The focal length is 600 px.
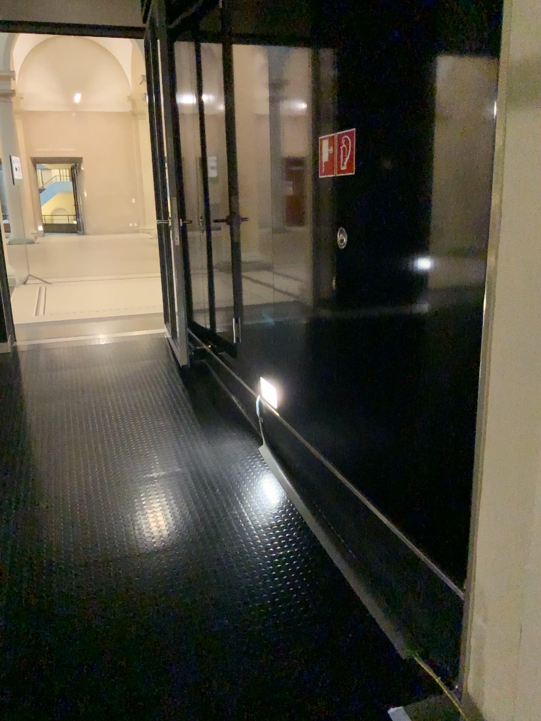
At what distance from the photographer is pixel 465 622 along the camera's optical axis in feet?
5.70

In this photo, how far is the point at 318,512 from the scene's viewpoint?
269 centimetres

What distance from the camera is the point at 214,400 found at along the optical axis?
13.1 ft

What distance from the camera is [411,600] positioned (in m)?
2.02

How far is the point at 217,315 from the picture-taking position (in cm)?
460

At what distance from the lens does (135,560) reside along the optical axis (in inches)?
93.6

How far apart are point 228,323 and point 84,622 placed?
2.72m

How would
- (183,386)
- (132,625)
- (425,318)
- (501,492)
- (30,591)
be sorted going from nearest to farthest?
(501,492), (425,318), (132,625), (30,591), (183,386)

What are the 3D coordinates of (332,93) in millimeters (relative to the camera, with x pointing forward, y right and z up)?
(2146, 226, 929)

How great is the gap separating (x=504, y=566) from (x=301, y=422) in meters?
1.45

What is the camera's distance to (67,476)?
2990 mm

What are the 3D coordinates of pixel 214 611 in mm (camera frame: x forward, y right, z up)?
(2111, -194, -910)

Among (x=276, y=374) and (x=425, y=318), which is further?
(x=276, y=374)

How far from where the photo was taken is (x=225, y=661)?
1.90 metres

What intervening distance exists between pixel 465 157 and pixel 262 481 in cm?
193

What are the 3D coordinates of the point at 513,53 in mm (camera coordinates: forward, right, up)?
(1340, 544, 668)

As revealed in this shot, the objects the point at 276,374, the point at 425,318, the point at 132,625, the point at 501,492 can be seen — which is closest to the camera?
the point at 501,492

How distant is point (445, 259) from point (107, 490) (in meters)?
2.00

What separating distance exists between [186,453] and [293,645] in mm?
1454

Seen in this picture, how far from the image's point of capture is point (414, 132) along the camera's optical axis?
5.63 feet

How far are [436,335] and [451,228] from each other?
295 mm

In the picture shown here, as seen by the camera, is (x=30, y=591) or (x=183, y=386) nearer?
(x=30, y=591)
